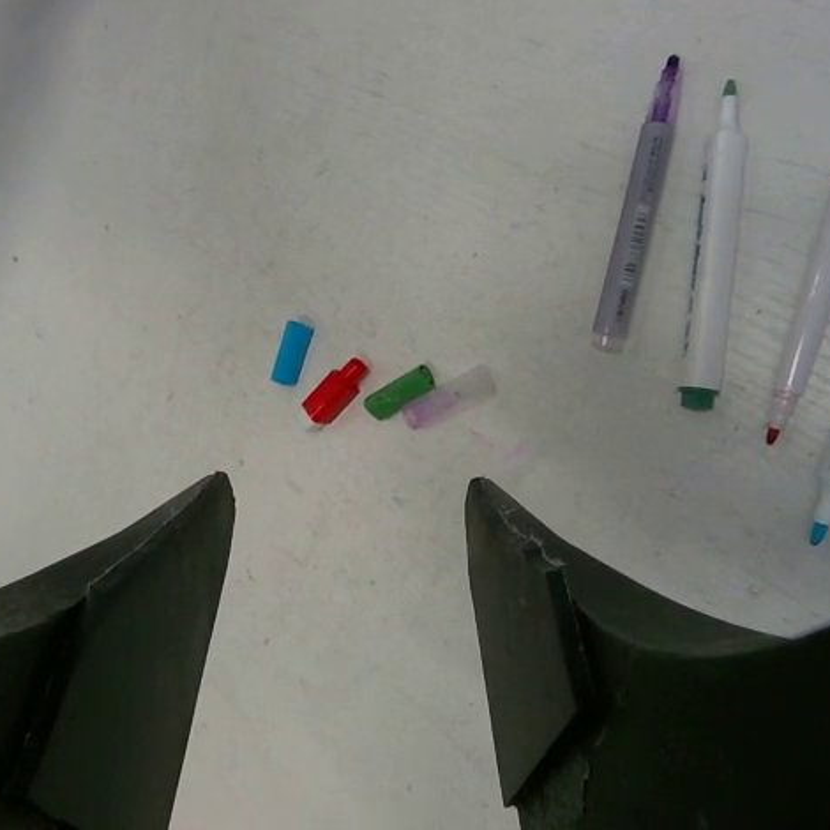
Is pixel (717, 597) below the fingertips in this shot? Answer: Yes.
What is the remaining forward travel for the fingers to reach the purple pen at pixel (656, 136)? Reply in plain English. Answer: Measured along the approach axis, the fingertips are short of the purple pen at pixel (656, 136) by 14.9 centimetres.
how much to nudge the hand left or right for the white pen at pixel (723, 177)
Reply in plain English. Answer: The left-right offset of the white pen at pixel (723, 177) with respect to the end effector is 12.1 centimetres to the right.
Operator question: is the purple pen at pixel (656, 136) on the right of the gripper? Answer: Yes
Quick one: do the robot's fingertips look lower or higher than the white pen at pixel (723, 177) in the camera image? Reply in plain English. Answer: In the camera image, the robot's fingertips appear lower than the white pen at pixel (723, 177).
